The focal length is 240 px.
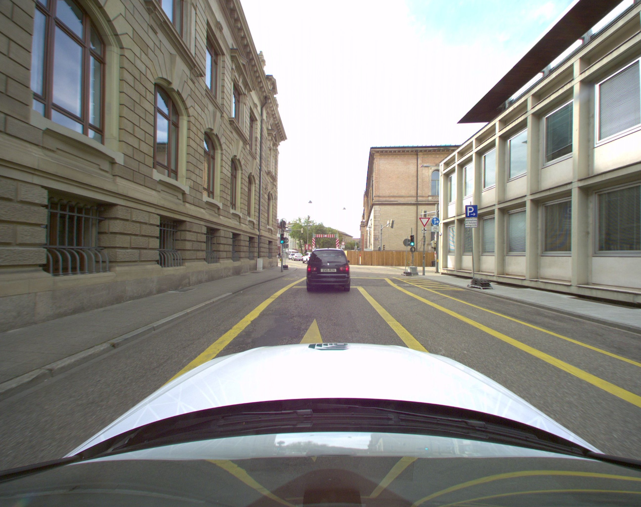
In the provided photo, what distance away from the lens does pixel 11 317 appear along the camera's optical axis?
4286mm

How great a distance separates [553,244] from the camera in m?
10.6

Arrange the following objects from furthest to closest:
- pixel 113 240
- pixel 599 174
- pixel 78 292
pixel 599 174 → pixel 113 240 → pixel 78 292

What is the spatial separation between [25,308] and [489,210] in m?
17.3

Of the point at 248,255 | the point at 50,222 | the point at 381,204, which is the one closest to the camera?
the point at 50,222

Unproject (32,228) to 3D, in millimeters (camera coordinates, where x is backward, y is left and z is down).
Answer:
(-4596, 5612, -446)

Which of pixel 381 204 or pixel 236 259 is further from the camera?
pixel 381 204

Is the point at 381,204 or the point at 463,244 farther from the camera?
the point at 381,204

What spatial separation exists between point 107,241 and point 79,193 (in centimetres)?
145

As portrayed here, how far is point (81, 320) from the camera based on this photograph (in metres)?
4.97

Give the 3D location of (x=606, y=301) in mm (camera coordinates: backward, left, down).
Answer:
(-7622, -8963, 1561)

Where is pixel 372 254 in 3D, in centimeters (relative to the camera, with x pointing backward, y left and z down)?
(-3296, -656, 26)

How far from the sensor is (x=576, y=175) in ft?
28.2

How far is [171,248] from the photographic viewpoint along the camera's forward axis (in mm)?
9665

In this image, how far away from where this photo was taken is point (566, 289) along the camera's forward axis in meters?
8.84

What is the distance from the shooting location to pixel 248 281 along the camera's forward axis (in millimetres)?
12335

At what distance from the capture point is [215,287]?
1018cm

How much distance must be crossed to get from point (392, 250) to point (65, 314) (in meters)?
36.4

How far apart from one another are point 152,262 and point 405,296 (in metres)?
8.74

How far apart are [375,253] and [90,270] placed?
29.8 metres

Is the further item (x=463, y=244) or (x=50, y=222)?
(x=463, y=244)

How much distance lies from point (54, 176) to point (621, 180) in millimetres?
15123

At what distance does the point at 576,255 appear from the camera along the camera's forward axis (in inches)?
336
